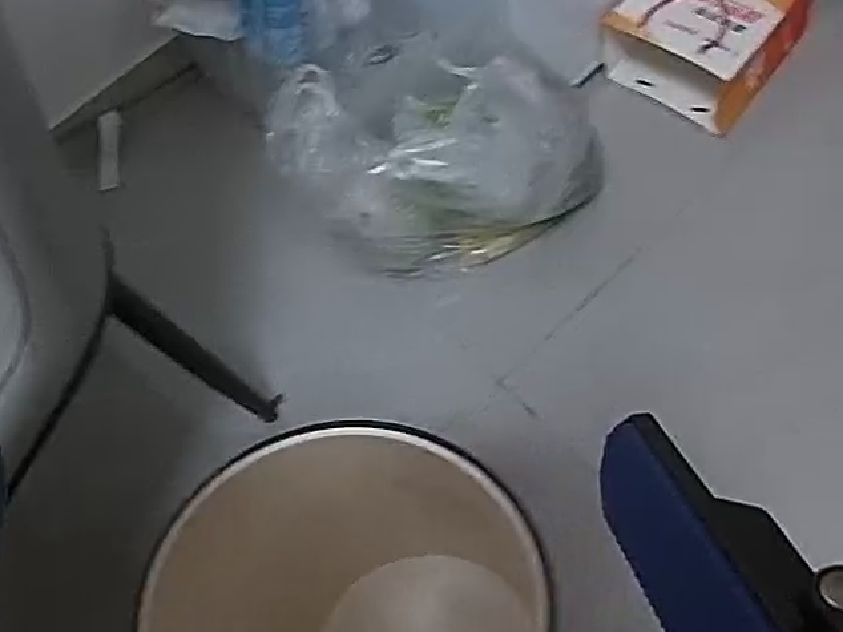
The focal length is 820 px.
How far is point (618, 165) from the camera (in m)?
1.009
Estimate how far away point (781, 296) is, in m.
0.821
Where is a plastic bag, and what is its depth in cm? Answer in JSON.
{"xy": [435, 158], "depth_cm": 88.0}
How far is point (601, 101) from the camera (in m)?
1.082
